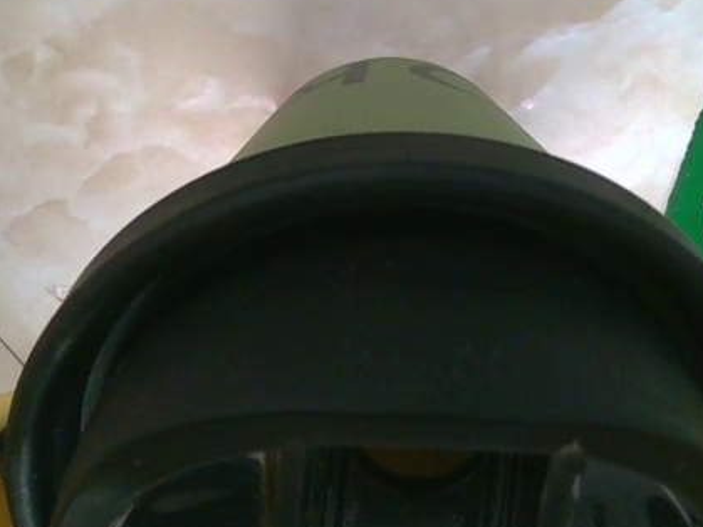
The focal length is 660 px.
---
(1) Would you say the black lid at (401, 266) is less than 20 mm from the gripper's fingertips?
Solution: No.
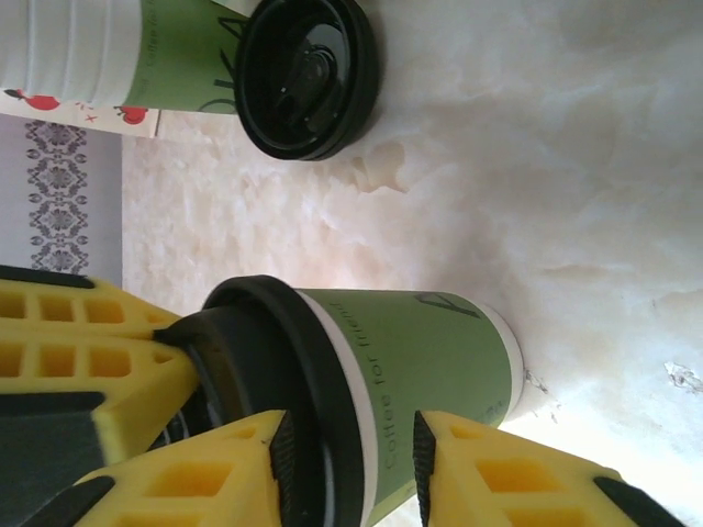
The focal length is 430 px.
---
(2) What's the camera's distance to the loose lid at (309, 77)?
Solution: 240 mm.
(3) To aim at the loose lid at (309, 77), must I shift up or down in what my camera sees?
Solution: Up.
